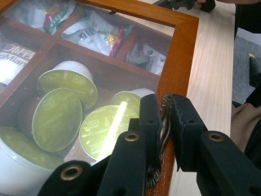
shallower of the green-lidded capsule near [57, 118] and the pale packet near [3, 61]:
green-lidded capsule
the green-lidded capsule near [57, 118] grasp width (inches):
1.2
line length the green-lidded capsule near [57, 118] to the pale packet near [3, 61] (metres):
0.078
